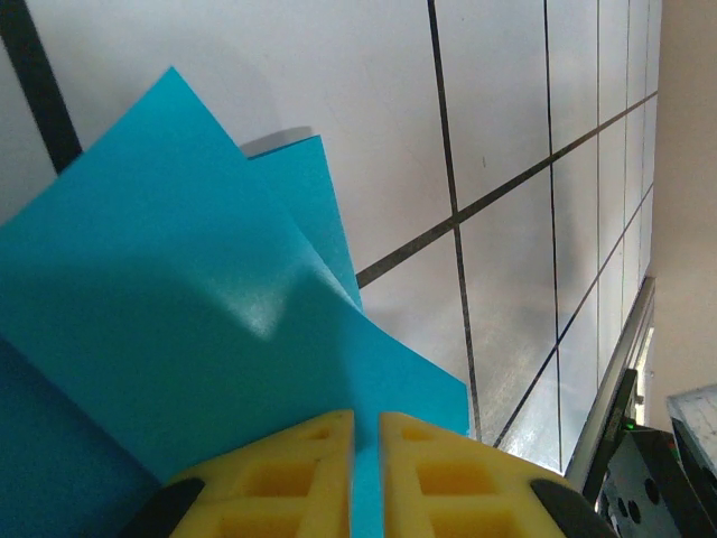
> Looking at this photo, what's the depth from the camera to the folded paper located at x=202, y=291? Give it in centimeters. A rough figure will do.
It's about 7 centimeters away.
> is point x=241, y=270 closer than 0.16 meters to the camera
Yes
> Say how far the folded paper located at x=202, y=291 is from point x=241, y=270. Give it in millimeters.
Looks like 7 millimeters.
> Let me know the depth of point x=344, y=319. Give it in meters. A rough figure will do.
The depth is 0.09 meters.
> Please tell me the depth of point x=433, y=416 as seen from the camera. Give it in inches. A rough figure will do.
4 inches from the camera.
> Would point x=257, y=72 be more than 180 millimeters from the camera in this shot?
No
